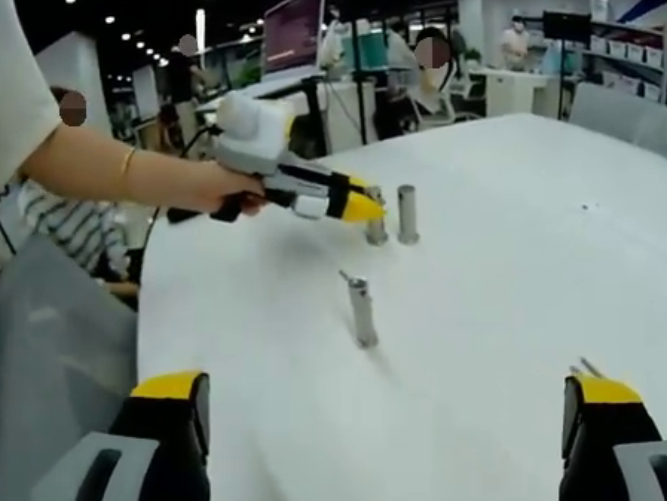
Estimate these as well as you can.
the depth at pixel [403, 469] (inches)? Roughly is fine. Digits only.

6

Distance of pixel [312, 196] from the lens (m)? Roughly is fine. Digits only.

0.30

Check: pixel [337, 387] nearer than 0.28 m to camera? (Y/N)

Y

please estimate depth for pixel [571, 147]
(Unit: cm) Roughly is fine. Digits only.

57

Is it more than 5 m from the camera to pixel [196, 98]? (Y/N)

N

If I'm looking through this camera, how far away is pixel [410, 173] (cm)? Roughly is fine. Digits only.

52

